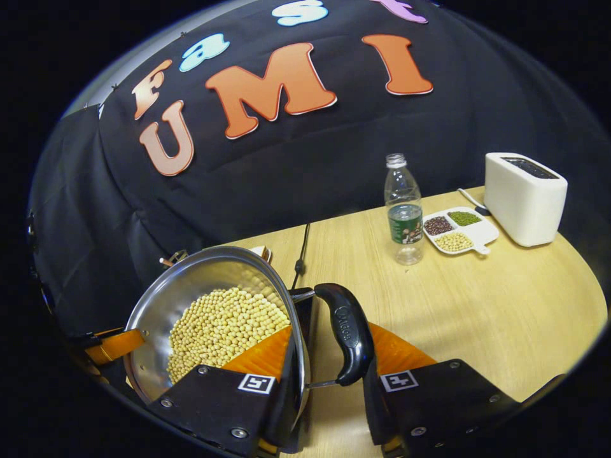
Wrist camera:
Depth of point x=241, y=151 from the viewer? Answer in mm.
555
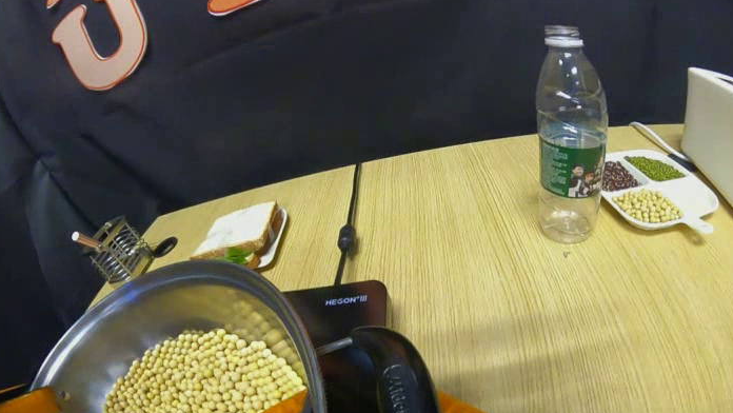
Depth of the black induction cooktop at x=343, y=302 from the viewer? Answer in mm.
233
